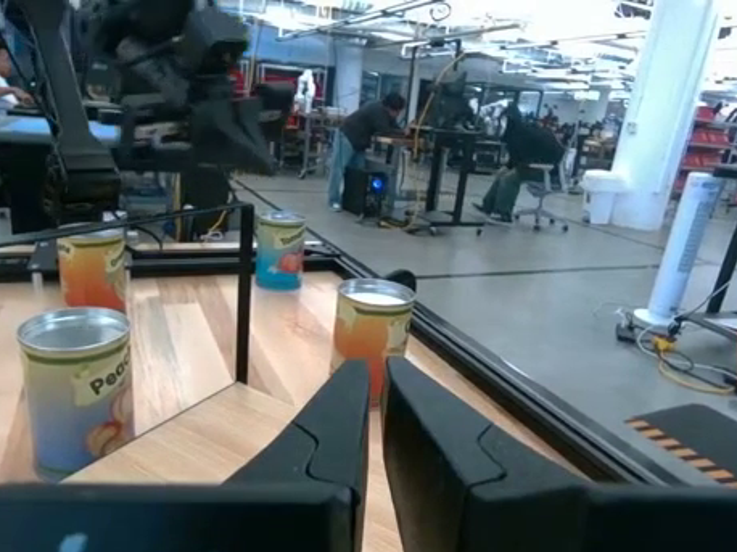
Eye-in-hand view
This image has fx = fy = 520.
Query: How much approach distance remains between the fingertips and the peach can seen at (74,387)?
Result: approx. 7.0 inches
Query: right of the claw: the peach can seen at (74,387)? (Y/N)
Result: N
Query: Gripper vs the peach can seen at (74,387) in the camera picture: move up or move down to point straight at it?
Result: down
